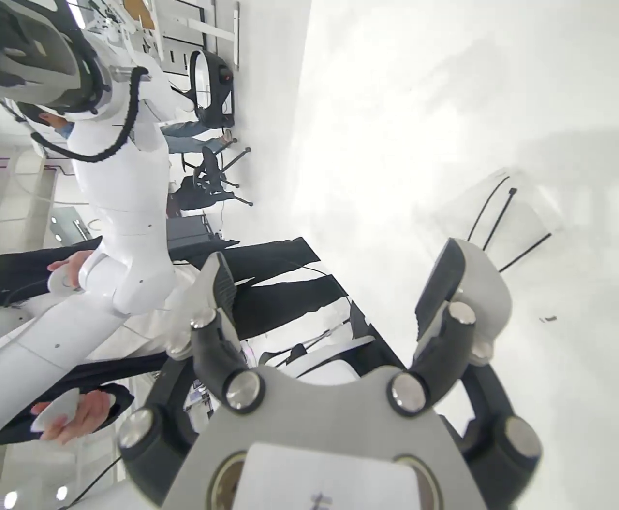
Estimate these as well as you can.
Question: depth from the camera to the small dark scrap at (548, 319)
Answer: 7.3 inches

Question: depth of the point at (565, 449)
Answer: 7.6 inches

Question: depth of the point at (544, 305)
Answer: 7.3 inches

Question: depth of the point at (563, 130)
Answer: 6.2 inches

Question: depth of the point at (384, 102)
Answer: 10.5 inches

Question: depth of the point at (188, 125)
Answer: 96.7 inches

